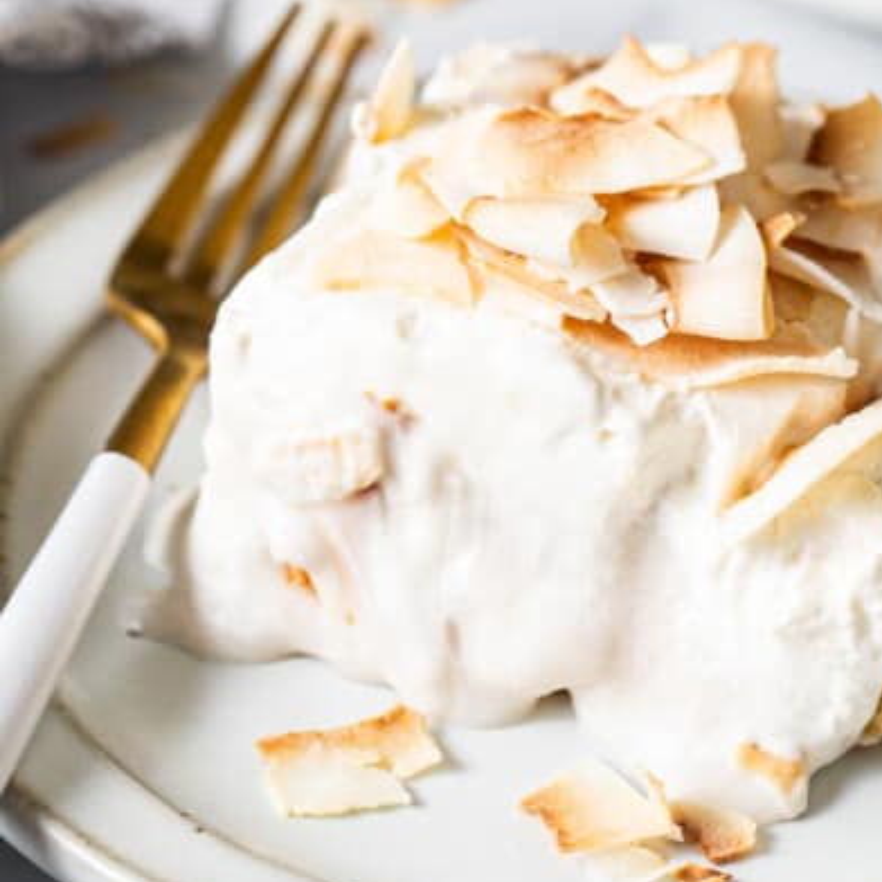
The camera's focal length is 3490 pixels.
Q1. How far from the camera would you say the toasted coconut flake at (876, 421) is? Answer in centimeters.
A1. 34.0

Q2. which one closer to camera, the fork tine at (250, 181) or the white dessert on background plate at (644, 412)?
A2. white dessert on background plate

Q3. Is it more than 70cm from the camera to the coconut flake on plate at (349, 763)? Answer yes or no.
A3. No.

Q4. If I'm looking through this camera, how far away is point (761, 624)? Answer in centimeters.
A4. 33.8

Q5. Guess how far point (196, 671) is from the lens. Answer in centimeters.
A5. 35.7

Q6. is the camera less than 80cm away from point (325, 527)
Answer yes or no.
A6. Yes.

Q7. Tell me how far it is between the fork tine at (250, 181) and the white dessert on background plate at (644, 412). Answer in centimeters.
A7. 10.1

